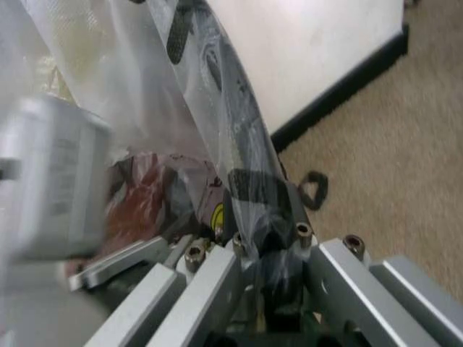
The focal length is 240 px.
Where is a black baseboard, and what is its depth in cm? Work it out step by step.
Position in the image: (383, 59)
Edge pixels: (337, 82), (350, 97)
Span in the image = sqrt((350 - 337)**2 + (97 - 82)**2) = 20 px
Physical span ~ 4.4 cm
Depth = focal length * physical span / span in the image = 240 * 4.4 / 20 = 52.8 cm
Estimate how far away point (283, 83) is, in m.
0.47
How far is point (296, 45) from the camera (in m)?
0.43
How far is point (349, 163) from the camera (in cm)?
47.3
